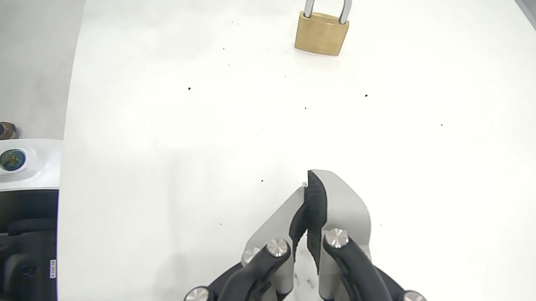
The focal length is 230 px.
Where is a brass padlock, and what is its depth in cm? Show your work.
Pixel: (321, 34)
Endpoints: (301, 11), (347, 19)
Size in pixels = √((347 - 301)² + (19 - 11)²) = 47 px
Real size ≈ 4.1 cm
Distance from the camera = focal length × real size / size in pixels = 230 × 4.1 / 47 = 20.1 cm
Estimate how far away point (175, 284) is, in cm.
14.3
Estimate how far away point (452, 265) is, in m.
0.172
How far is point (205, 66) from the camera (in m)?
0.201
